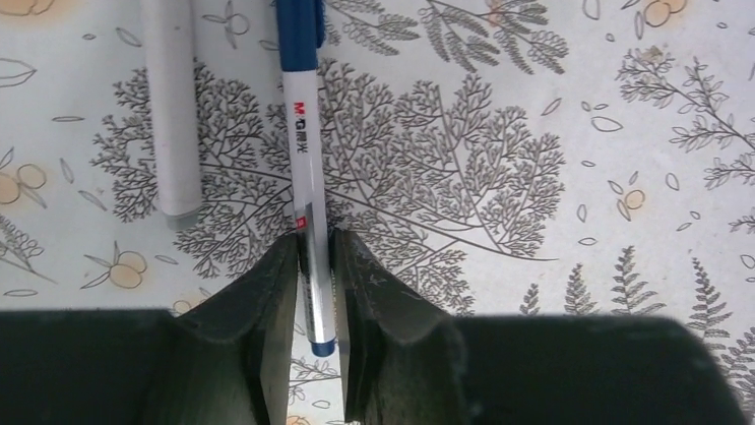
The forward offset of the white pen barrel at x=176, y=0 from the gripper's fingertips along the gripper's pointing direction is 0.034 m.
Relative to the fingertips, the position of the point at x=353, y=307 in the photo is lower.
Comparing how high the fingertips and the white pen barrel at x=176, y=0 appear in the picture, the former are lower.
